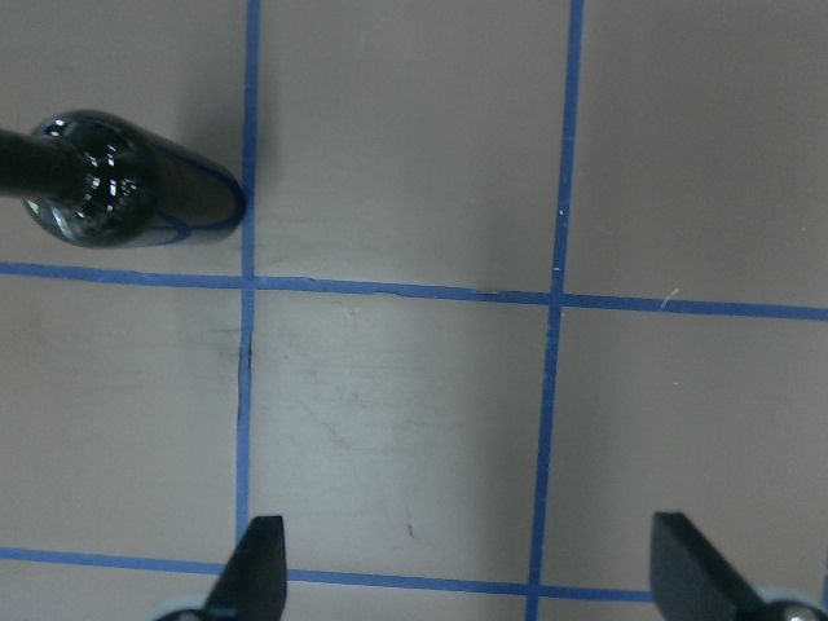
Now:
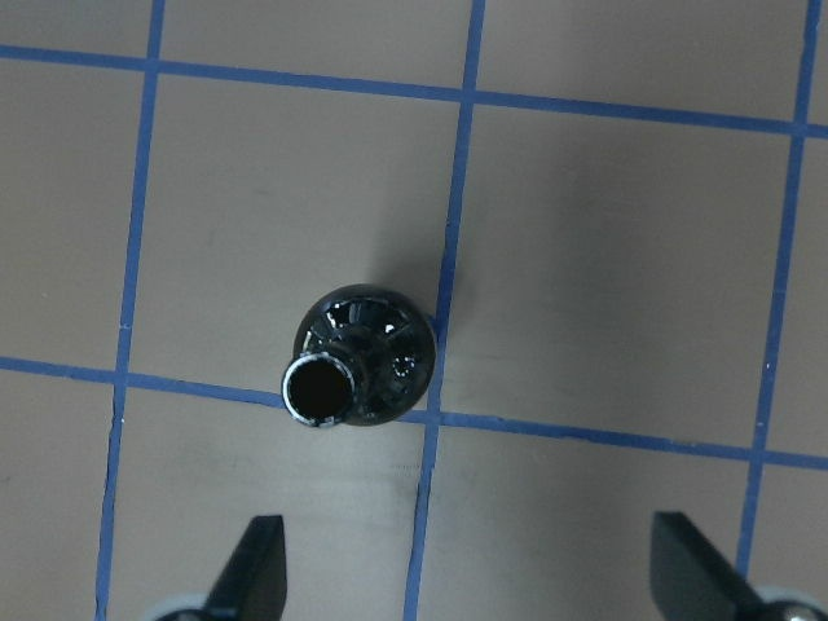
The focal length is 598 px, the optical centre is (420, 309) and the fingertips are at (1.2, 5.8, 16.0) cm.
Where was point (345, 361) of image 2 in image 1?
out of view
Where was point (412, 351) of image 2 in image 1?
[132, 175]
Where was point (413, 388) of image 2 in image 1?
[137, 207]
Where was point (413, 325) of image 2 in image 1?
[142, 156]
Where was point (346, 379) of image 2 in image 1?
out of view
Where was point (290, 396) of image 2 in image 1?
out of view
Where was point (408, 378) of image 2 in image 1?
[130, 197]
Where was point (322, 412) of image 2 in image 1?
out of view
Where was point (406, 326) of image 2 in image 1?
[130, 153]
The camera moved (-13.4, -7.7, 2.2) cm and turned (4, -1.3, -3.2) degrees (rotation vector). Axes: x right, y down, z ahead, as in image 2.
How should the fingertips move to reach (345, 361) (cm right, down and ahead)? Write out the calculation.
Same point in image 1: out of view, so can't triangulate
Depth by eye ≈ 22.6 cm
Right of the camera = (x - centre x) · depth / focal length = (345 - 420) · 22.6 / 598 = -2.8 cm
Down from the camera = (y - centre y) · depth / focal length = (361 - 309) · 22.6 / 598 = 2.0 cm
Offset = (right, down, depth) - fingertips = (-2.8, 2.0, 22.6) - (1.2, 5.8, 16.0) = (-4.0, -3.8, 6.6) cm
Is that point where the fingertips would close? no
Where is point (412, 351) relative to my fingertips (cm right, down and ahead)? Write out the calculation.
Same point in image 1: (132, 175)
Lens distortion: small
Without the rotation = (132, 175) rotated by (-4, 1.3, 3.2) degrees = (159, 204)
Parallax in x = 159 - 412 = -253 px
Pixels from centre = 159 - 420 = -261 px
Depth = (focal length · move right - pixels from centre · move ahead) / parallax = (598 · (-13.4) - (-261) · 2.2) / (-253) = (-8013.2 - (-574.2)) / (-253) = -7439 / (-253) = 29.4 cm
Right of the camera = (x - centre x) · depth / focal length = (412 - 420) · 29.4 / 598 = -0.4 cm
Down from the camera = (y - centre y) · depth / focal length = (351 - 309) · 29.4 / 598 = 2.1 cm
Offset = (right, down, depth) - fingertips = (-0.4, 2.1, 29.4) - (1.2, 5.8, 16.0) = (-1.6, -3.7, 13.4) cm
Is that point where the fingertips would close? no
